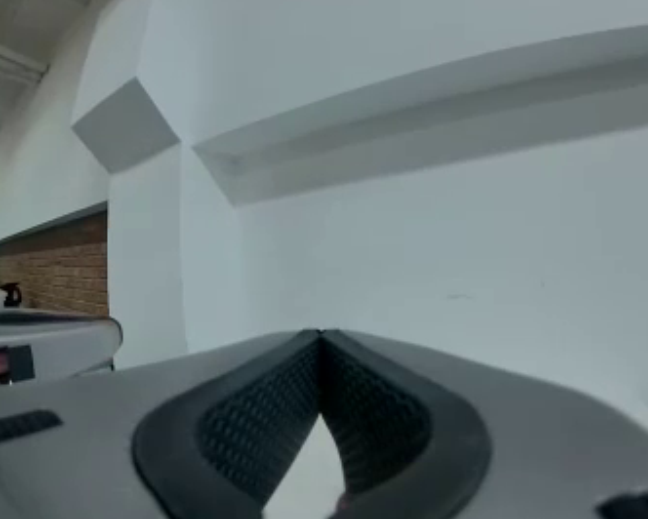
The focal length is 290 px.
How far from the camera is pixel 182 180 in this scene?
26.23 inches

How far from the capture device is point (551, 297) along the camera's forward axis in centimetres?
52.1

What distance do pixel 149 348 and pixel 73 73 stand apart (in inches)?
70.46

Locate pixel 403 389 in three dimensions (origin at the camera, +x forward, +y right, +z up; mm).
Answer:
(76, 20, -34)

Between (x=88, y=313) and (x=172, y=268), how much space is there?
3.378ft

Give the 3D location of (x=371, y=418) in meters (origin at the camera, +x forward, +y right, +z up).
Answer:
(0.087, 0.014, -0.049)

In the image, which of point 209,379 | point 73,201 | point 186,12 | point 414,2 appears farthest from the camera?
point 73,201

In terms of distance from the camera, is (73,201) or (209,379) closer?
(209,379)

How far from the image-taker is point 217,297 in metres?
0.758

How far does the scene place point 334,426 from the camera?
0.108 metres

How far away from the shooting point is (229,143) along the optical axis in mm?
694

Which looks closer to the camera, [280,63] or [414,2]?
[414,2]

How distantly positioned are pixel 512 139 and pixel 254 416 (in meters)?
0.668

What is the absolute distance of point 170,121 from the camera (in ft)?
2.058

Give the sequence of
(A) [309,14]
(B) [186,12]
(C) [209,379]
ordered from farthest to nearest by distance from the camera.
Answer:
1. (B) [186,12]
2. (A) [309,14]
3. (C) [209,379]

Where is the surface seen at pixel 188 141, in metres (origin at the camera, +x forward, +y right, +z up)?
(0.677, -0.355, 0.295)

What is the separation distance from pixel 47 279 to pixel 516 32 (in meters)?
2.512

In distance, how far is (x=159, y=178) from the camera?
2.279 feet

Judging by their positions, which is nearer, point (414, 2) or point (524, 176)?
point (414, 2)

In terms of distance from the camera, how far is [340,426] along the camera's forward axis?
0.104 meters

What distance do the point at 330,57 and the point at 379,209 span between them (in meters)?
0.348

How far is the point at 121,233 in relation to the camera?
30.52 inches

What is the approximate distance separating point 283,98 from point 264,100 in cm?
5.3
